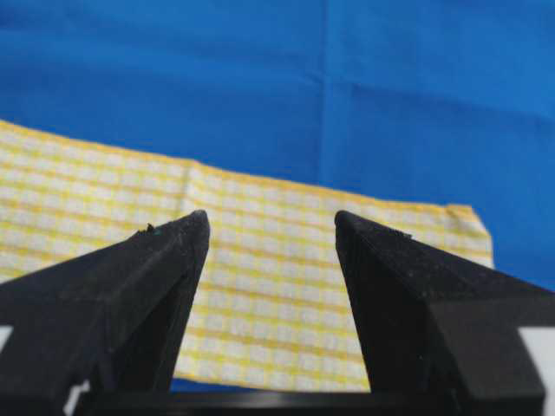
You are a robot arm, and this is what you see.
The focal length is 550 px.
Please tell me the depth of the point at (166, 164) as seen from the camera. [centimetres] The depth is 35.8 cm.
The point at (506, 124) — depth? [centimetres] 42.3 cm or so.
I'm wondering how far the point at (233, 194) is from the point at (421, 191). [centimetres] Close to 13.1 cm.
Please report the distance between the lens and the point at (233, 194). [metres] Estimated at 0.356 m.
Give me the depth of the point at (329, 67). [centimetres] Roughly 42.3 cm from the viewpoint.
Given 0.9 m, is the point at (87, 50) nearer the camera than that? Yes.
